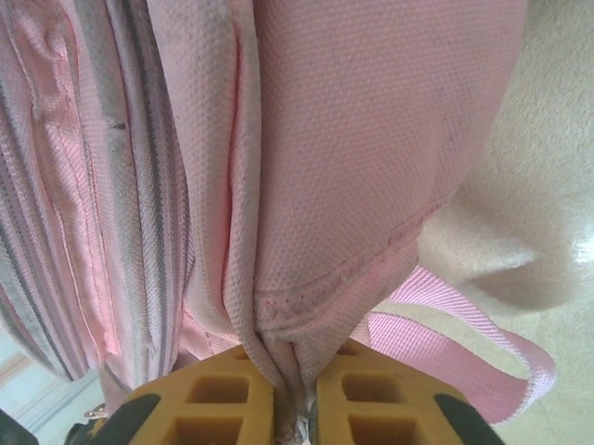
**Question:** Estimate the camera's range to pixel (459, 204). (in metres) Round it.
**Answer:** 0.13 m or so.

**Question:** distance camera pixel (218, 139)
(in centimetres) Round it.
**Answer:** Somewhere near 7 cm.

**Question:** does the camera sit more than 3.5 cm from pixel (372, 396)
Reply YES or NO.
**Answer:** YES

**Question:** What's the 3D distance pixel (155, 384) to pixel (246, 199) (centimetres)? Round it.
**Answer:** I'd say 4 cm.

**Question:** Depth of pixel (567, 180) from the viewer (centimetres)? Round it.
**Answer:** It's 10 cm away.

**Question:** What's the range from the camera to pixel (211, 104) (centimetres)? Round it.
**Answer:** That's 6 cm.

